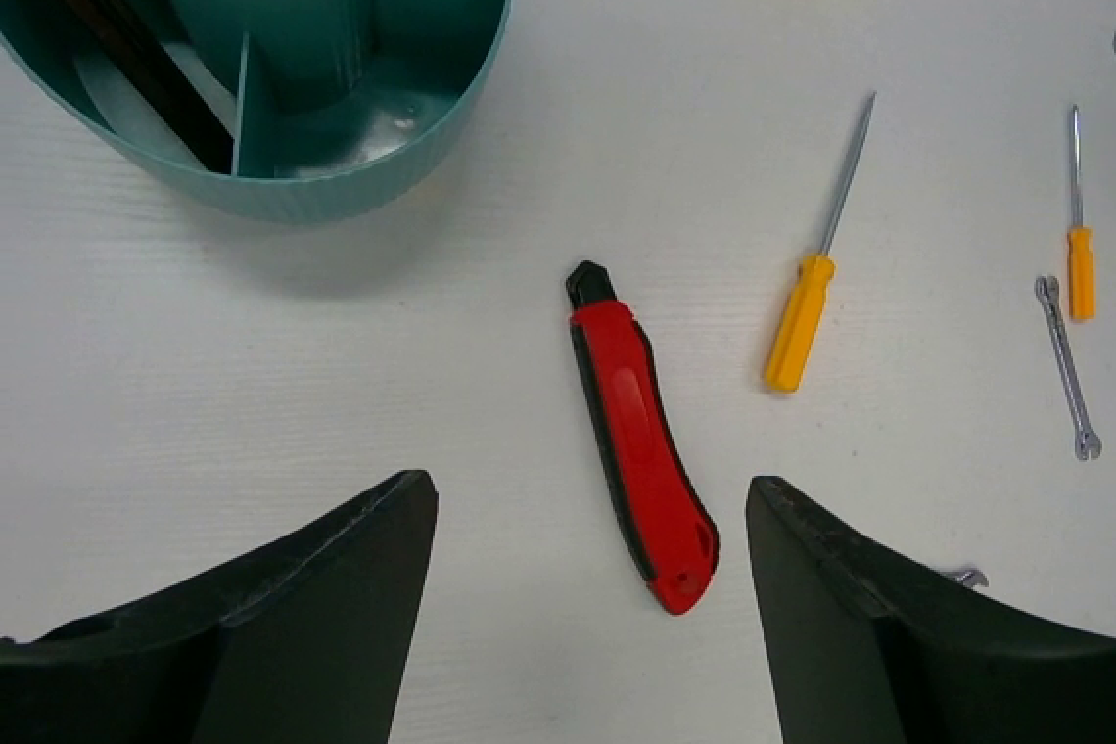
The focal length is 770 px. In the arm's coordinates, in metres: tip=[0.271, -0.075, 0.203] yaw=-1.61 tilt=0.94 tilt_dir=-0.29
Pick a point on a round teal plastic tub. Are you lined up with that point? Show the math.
Round teal plastic tub: at (337, 38)
Where the gripper would land, going straight down: (464, 446)
Error right in the image ≈ -0.052 m
Error up in the image ≈ 0.130 m
Image right, in the arm's axes = (cos(yaw), sin(yaw)) = (cos(-1.61), sin(-1.61)) = (-0.039, -0.999)
Image up, in the arm's axes = (-sin(yaw), cos(yaw)) = (0.999, -0.039)
Move = error right * image right + error up * image up = -0.052 * (-0.039, -0.999) + 0.130 * (0.999, -0.039) = (0.132, 0.047) m
Goal = tip + move = (0.271, -0.075) + (0.132, 0.047) = (0.403, -0.028) m
Distance to move = sqrt(0.132^2 + 0.047^2) = 0.140 m
Lined up (within 0.02 m)? 0.140 >= 0.02, so no
